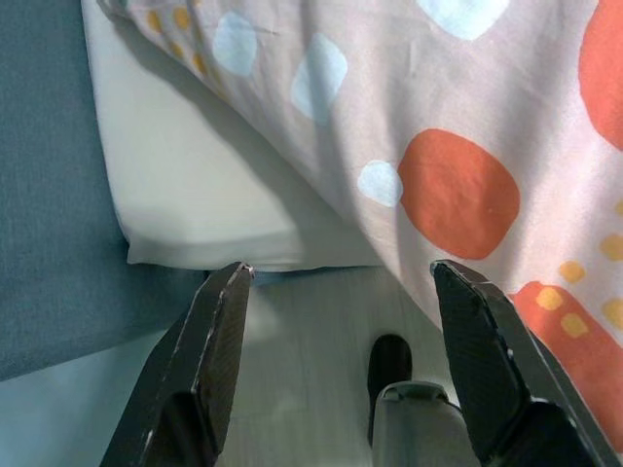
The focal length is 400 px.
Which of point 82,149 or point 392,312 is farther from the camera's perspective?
point 392,312

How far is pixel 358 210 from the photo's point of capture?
0.711ft

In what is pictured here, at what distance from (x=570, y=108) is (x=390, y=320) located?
0.597 meters

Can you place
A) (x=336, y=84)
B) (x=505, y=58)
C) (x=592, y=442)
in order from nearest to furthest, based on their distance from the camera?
(x=592, y=442)
(x=505, y=58)
(x=336, y=84)

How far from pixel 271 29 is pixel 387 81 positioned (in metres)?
0.083

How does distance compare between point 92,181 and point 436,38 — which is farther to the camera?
point 92,181

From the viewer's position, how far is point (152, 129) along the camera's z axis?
15.06 inches

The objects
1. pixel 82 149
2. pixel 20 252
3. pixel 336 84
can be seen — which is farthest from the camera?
pixel 82 149

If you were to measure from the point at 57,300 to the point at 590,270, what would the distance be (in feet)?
1.182

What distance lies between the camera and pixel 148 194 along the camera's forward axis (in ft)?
1.253

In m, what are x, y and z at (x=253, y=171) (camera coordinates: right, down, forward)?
(-0.052, -0.050, 0.356)

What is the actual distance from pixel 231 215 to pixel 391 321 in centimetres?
43.6

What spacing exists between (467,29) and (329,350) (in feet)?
2.082

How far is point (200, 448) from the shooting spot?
0.076 m

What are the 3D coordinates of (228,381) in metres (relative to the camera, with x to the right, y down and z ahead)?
(-0.018, 0.034, 0.087)

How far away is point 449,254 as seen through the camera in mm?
189

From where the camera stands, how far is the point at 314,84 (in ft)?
0.699

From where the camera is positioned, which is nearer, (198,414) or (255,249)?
(198,414)

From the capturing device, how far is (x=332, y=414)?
71.0cm

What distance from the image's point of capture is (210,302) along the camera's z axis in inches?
3.38

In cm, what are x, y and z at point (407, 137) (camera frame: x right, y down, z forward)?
(4.5, -4.2, 18.7)

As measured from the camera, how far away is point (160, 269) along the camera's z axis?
48.1 centimetres

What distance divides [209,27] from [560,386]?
267mm
